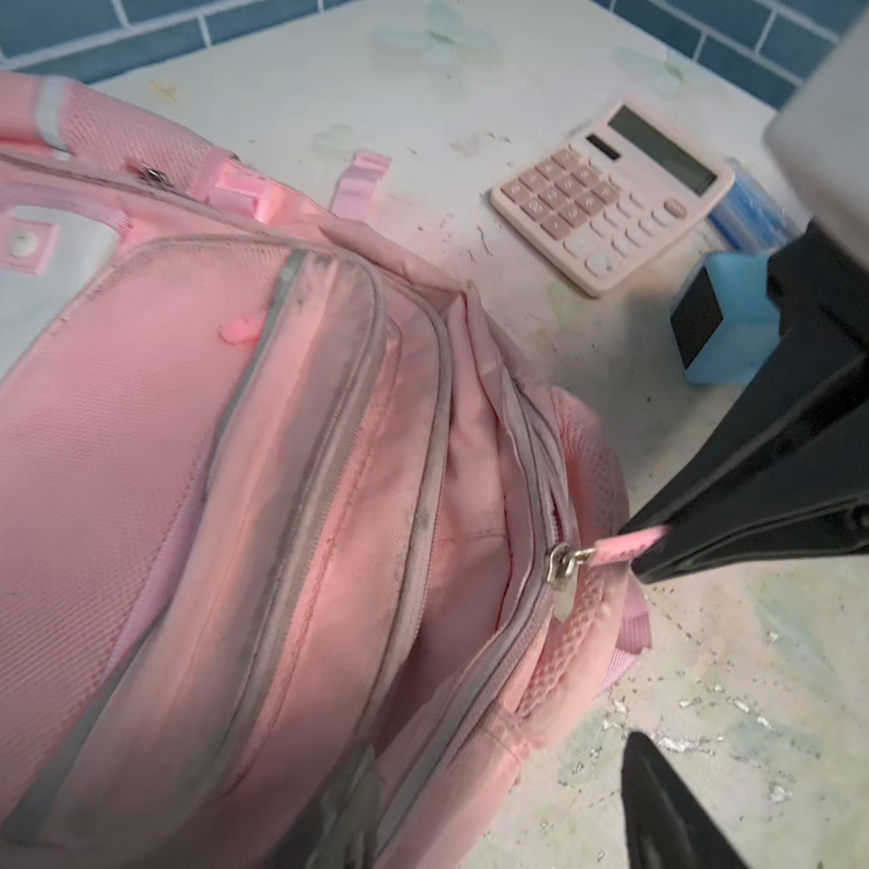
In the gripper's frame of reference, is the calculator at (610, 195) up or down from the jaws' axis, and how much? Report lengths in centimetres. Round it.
10 up
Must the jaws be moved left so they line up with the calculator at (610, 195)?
no
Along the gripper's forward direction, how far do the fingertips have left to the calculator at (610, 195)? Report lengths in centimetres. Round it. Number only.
34
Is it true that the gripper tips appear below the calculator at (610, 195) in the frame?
yes
